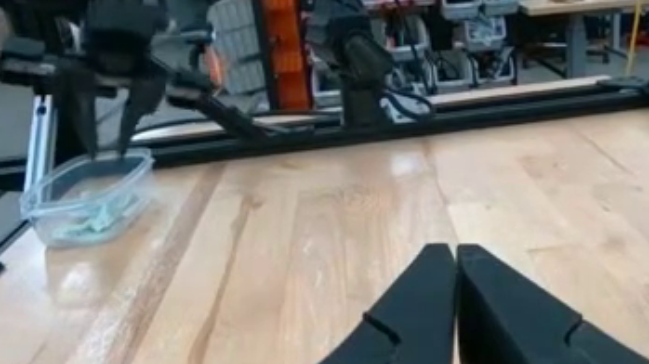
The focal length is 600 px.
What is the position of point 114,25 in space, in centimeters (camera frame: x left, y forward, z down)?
(17.9, 53.6, -13.6)

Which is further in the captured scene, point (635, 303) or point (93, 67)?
point (93, 67)

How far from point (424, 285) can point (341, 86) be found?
2.170 feet

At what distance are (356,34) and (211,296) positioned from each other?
36.3 centimetres

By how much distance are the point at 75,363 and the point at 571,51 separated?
2307 mm

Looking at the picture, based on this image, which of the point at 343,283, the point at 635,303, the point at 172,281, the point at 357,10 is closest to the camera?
the point at 635,303

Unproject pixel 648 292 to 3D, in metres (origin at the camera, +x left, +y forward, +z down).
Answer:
(-0.218, 0.387, 0.075)

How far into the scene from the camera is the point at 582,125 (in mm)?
700

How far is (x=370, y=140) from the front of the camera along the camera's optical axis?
2.420ft

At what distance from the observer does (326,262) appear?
485 millimetres

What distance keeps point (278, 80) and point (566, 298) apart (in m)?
2.21

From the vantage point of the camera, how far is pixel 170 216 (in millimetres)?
615

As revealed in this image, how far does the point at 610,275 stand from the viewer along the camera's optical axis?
0.41 m

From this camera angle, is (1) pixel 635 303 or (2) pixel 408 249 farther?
(2) pixel 408 249

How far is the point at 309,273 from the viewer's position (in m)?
0.47

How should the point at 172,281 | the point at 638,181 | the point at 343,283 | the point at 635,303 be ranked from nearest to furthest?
the point at 635,303
the point at 343,283
the point at 172,281
the point at 638,181

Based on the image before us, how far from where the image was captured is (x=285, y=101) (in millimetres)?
2563

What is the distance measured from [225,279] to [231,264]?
2.3 centimetres

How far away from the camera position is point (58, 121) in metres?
0.71

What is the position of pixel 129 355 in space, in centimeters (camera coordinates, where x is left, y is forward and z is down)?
(12.5, 40.9, 11.3)

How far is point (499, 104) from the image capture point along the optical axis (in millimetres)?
772

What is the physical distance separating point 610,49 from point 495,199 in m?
2.84

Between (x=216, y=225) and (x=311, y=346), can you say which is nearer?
(x=311, y=346)
